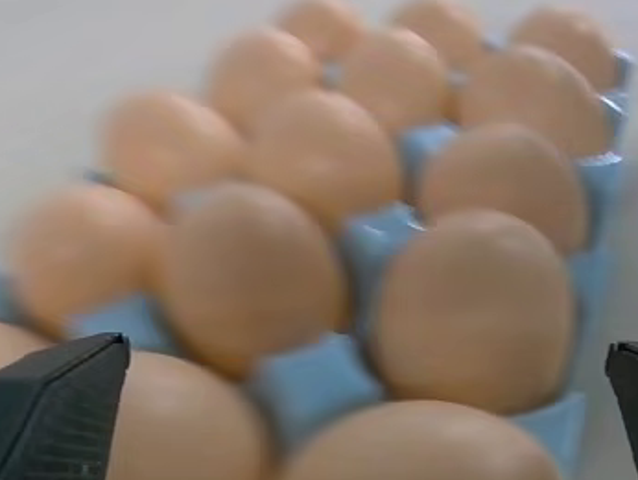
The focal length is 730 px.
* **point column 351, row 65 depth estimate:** 0.232 m
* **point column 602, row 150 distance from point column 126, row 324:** 0.143 m
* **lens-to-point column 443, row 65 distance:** 0.238 m
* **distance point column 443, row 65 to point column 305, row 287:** 0.114 m
